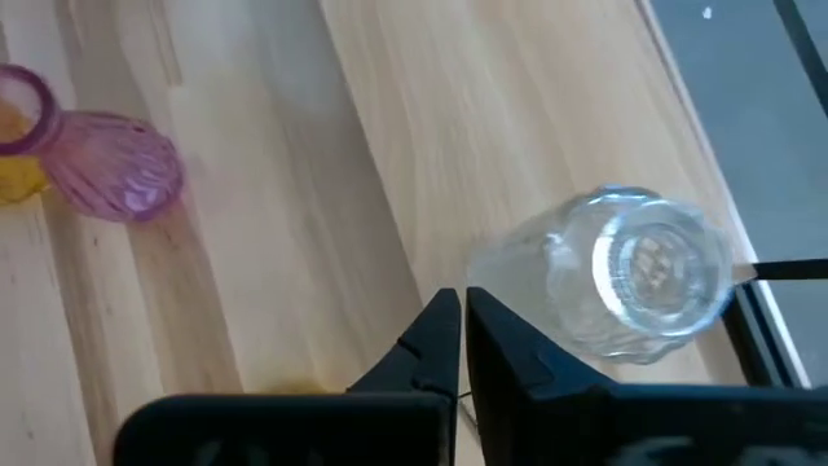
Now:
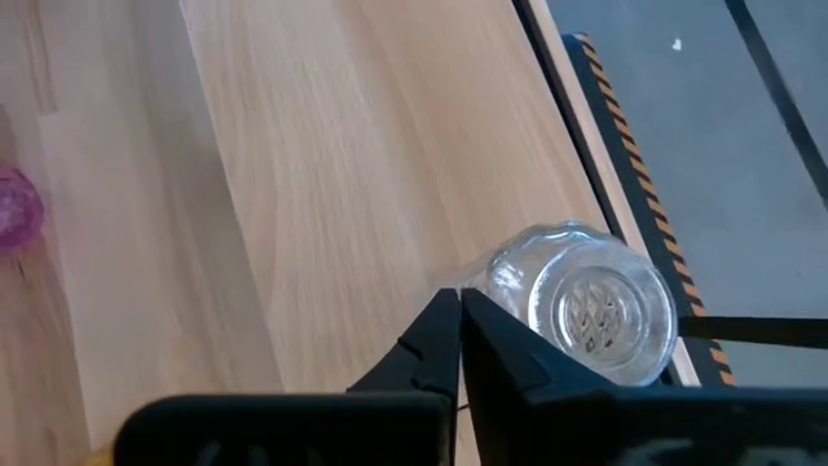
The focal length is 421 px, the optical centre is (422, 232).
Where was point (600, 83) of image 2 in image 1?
hidden
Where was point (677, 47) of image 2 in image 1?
[704, 15]
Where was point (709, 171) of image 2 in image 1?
[737, 142]
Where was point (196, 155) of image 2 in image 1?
[314, 124]
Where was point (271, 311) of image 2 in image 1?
[418, 263]
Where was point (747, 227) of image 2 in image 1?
[775, 197]
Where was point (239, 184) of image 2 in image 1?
[379, 147]
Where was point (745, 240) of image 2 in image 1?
[774, 210]
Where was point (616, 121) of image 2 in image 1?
hidden
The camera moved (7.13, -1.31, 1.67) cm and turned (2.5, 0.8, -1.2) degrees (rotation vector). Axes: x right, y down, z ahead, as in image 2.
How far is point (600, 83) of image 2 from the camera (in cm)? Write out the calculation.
In image 1: hidden, so can't triangulate
Depth ≈ 131.7 cm
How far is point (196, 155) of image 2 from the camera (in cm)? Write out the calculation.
In image 1: (314, 124)
Lens distortion: small
With the camera's turn undone = (314, 124) rotated by (-2.5, -0.8, 1.2) degrees = (311, 141)
Shift in x = 311 − 196 = 115 px
Pixels from centre = 311 − 422 = -111 px
Depth = (focal length × move right − pixels from centre × move ahead) ÷ shift = (421 × 7.13 − (-111) × 1.67) ÷ 115 = (3001.73 − (-185.37)) ÷ 115 = 3187.1 ÷ 115 = 27.7 cm
